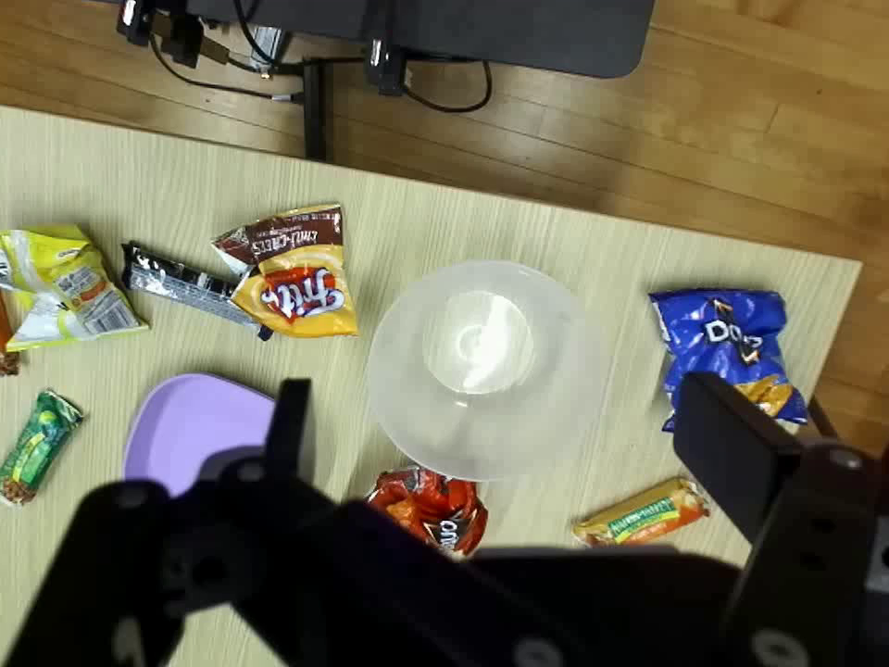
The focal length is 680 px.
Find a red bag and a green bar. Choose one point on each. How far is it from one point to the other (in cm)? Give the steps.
Red bag: at (438, 509), depth ≈ 66.8 cm
Green bar: at (38, 446), depth ≈ 70.1 cm
Offset across the image ≈ 41.3 cm
Depth offset = 70.1 - 66.8 = 3.3 cm
Straight-line distance = √(offset across the image² + depth offset²) = √(41.3² + 3.3²) = 41.4 cm
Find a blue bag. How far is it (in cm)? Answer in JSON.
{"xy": [729, 316], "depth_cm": 61.2}
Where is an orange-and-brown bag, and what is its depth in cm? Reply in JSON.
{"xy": [299, 277], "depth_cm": 62.0}
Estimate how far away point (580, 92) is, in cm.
131.4
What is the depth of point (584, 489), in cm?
69.0
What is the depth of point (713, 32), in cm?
126.8
